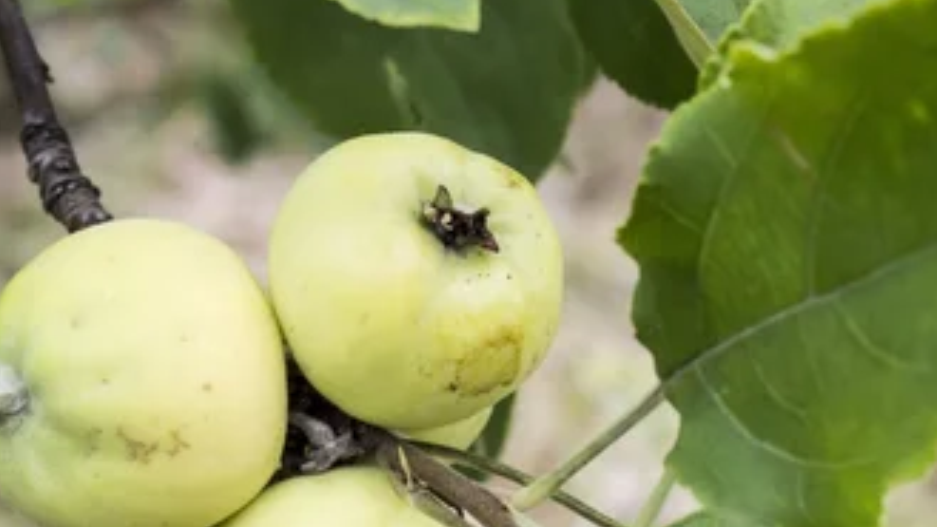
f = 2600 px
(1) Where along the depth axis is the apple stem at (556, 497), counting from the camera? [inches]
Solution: 16.7in
